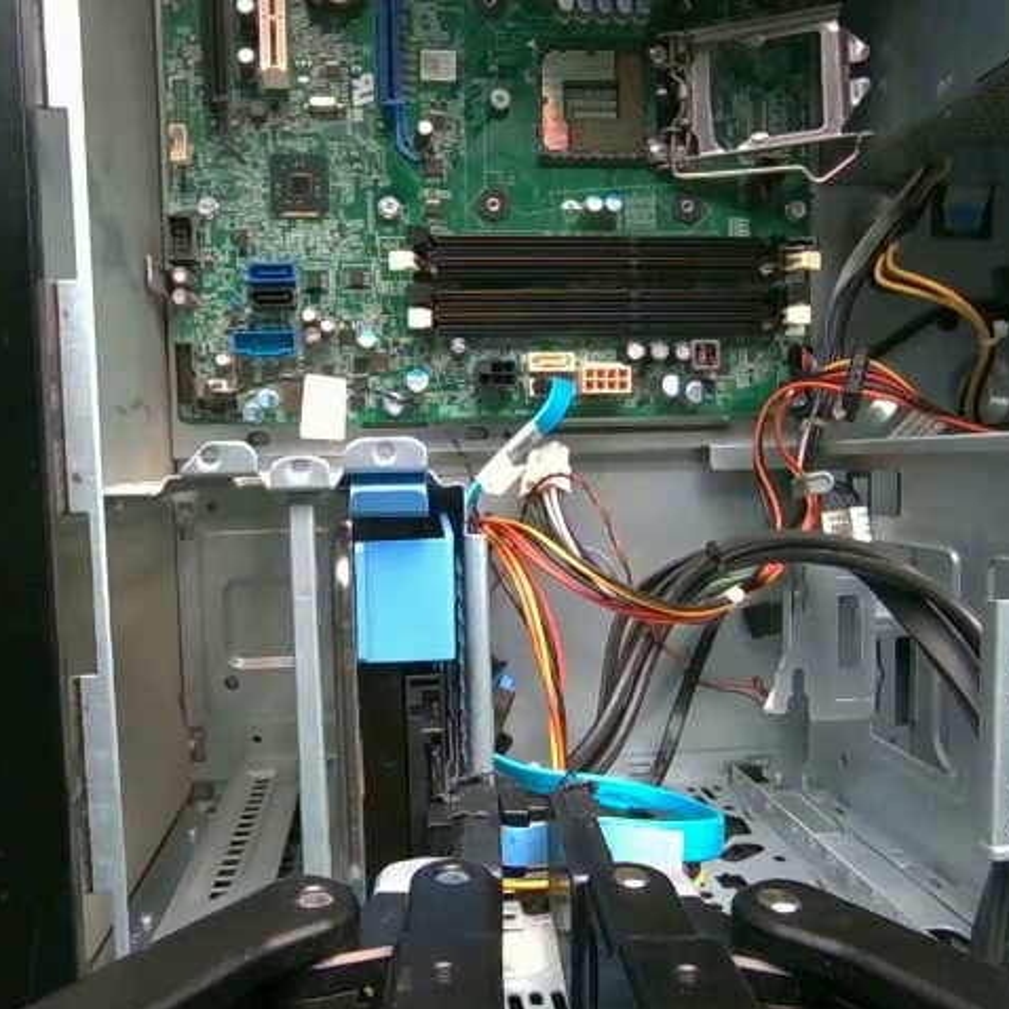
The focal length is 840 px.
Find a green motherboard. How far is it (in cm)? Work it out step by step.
Location: (340, 195)
Edge pixels: (167, 213), (807, 213)
Size in the image = 807 − 167 = 640 px
Actual size ≈ 24.2 cm
Distance from the camera = focal length × actual size / size in the image = 840 × 24.2 / 640 = 31.8 cm
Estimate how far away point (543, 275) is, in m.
0.31
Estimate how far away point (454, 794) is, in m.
0.17
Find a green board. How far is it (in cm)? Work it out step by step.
Location: (461, 53)
Edge pixels: (169, 212), (796, 212)
Size in the image = 796 − 169 = 627 px
Actual size ≈ 23.7 cm
Distance from the camera = focal length × actual size / size in the image = 840 × 23.7 / 627 = 31.8 cm
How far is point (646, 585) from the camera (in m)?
0.29
